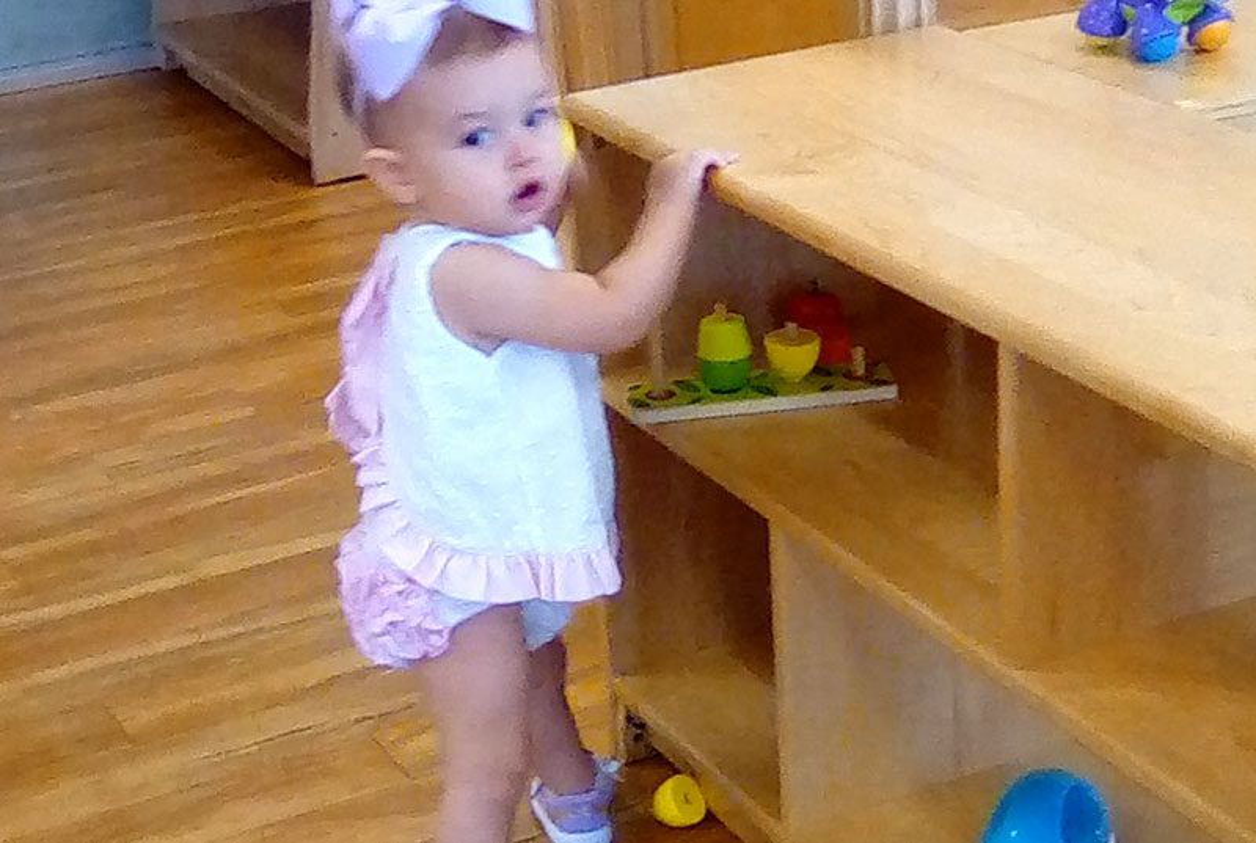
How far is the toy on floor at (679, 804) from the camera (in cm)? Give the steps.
Opposite edges: (651, 802), (706, 802)
True span ≈ 5.0 cm
Span in pixels = 706 − 651 = 55 px
Focal length ≈ 4040 px
Distance = focal length × true span / span in pixels = 4040 × 5.0 / 55 = 367.3 cm
